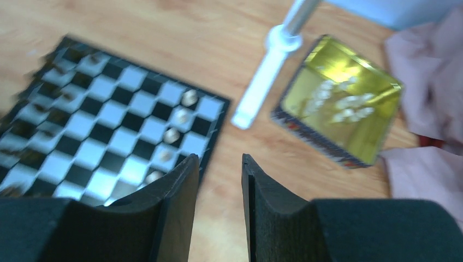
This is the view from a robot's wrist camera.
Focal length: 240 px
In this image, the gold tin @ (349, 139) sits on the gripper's right.
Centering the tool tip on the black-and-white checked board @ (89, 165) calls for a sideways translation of 7 inches left.
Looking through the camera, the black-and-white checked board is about 13 inches away.
